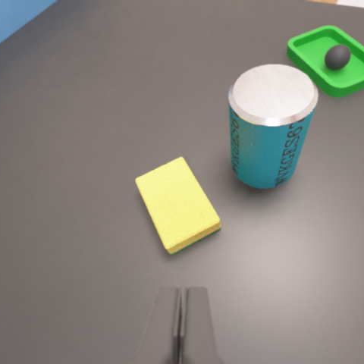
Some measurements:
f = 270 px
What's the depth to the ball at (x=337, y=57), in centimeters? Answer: Looks like 34 centimeters.
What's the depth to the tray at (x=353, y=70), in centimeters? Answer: Looks like 36 centimeters.
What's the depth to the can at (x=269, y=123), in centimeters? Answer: Looks like 21 centimeters.
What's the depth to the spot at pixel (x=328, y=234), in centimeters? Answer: Looks like 26 centimeters.
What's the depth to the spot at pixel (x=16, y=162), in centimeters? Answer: Looks like 39 centimeters.
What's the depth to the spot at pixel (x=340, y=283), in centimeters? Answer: Looks like 24 centimeters.
